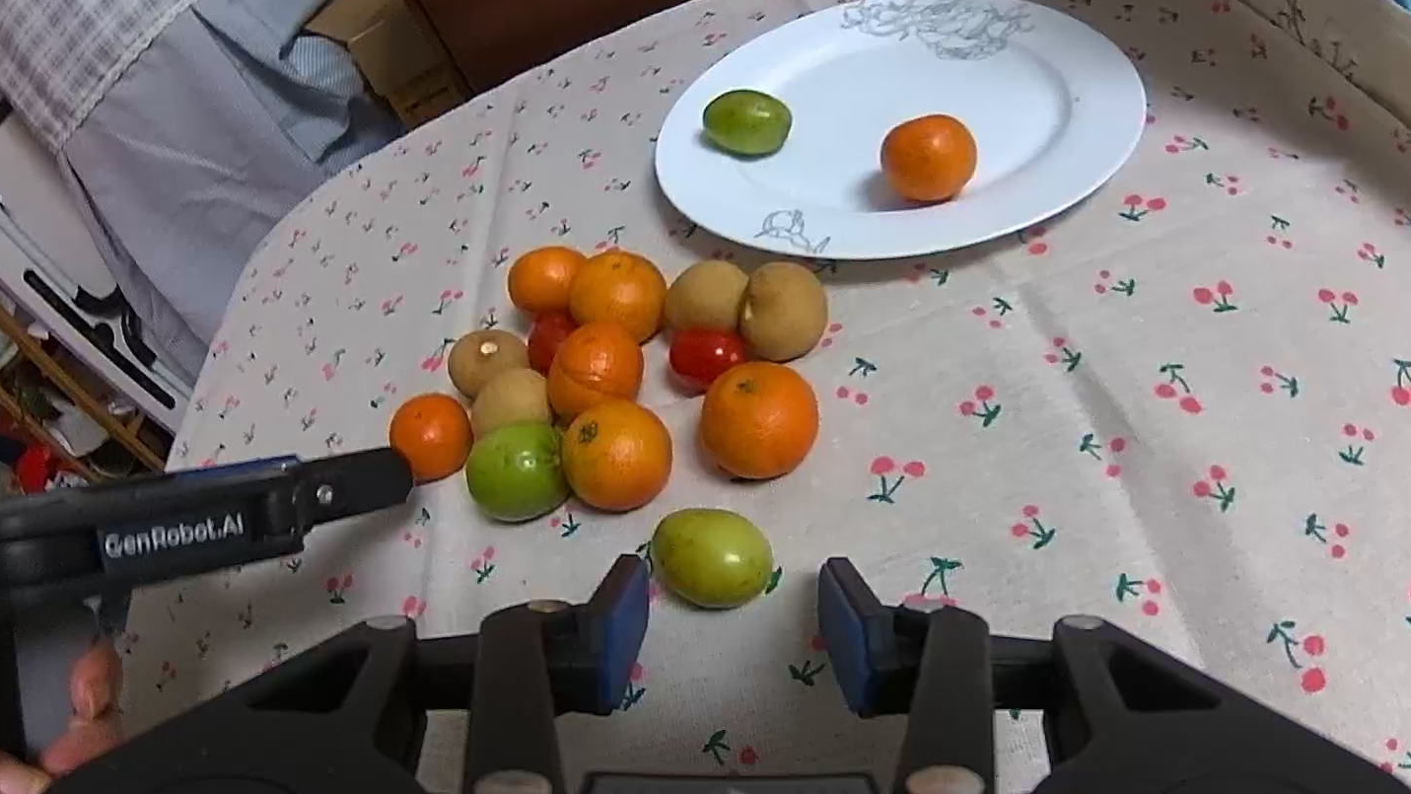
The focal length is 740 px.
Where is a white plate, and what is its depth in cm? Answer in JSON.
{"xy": [1052, 105], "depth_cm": 25.5}
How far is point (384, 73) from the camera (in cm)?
60.9
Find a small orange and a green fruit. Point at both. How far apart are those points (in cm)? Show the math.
Small orange: pixel (932, 154), depth ≈ 22.4 cm
Green fruit: pixel (707, 554), depth ≈ 16.8 cm
Difference across the image ≈ 13.6 cm
Depth difference = 22.4 - 16.8 = 5.6 cm
Straight-line distance = √(difference across the image² + depth difference²) = √(13.6² + 5.6²) = 14.7 cm
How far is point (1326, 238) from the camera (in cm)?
17.8
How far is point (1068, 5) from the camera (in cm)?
31.2
